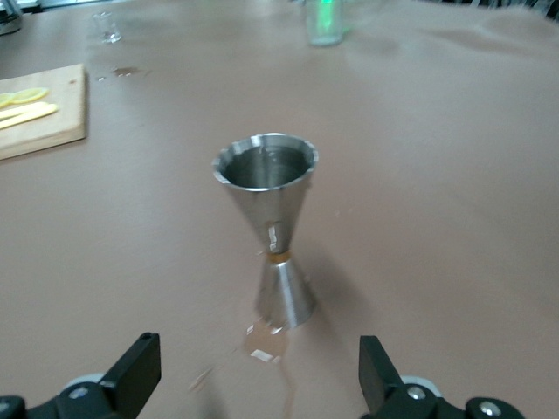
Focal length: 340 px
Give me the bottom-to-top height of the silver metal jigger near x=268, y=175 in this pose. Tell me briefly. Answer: It's 4.3 inches tall.
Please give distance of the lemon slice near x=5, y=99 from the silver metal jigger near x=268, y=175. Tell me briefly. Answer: The distance is about 23.1 inches.
